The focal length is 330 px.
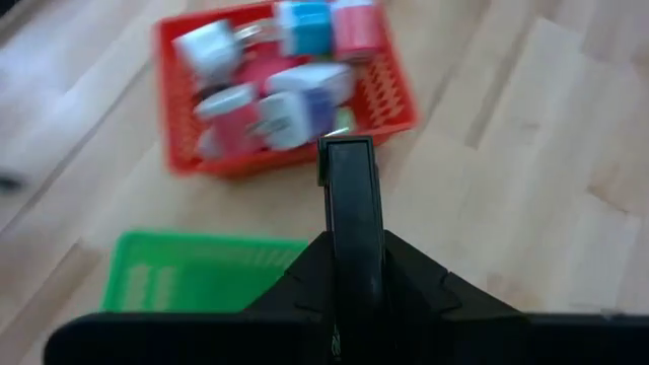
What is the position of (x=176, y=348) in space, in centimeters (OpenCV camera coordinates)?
(-1.6, 1.7, 3.5)

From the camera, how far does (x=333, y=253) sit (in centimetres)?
8.7

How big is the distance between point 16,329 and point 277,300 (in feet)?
0.83

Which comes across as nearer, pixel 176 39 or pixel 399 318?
pixel 399 318

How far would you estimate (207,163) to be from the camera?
7.62 inches

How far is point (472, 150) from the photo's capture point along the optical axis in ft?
0.84

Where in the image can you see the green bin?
[193,274]

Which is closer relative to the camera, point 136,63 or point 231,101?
point 231,101

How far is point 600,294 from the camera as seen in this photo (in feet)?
0.74

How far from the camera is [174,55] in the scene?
0.21 metres

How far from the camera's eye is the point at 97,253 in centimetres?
22.6

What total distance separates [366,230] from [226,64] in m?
0.17

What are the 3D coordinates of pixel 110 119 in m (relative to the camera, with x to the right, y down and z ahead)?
(-0.170, -0.052, 0.254)

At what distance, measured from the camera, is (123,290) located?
0.567ft

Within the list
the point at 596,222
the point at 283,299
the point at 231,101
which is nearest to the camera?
the point at 283,299

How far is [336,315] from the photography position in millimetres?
80

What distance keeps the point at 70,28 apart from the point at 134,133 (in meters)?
0.12

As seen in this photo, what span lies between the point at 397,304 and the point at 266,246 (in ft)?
0.37

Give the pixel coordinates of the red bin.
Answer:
(303,152)
